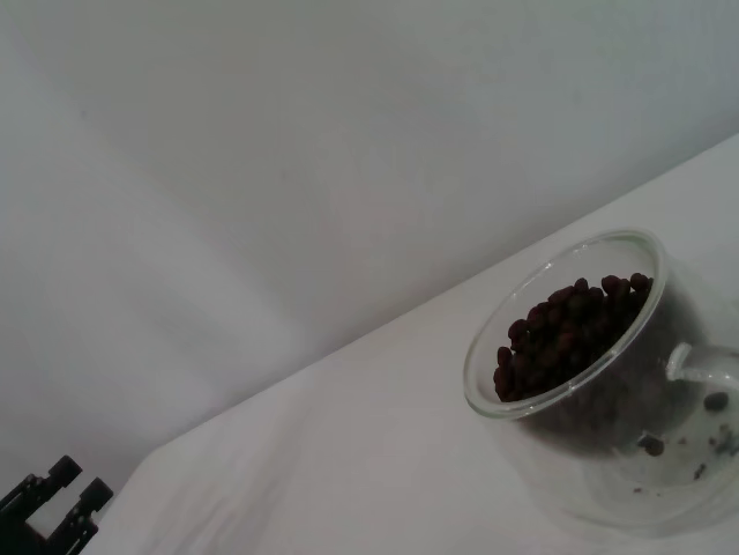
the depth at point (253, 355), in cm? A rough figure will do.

74 cm

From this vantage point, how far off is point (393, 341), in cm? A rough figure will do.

58 cm

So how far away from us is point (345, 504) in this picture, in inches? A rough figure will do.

18 in

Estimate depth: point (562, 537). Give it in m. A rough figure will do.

0.29 m

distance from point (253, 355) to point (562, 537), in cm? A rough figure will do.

49 cm

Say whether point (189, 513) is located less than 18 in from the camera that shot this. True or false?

false

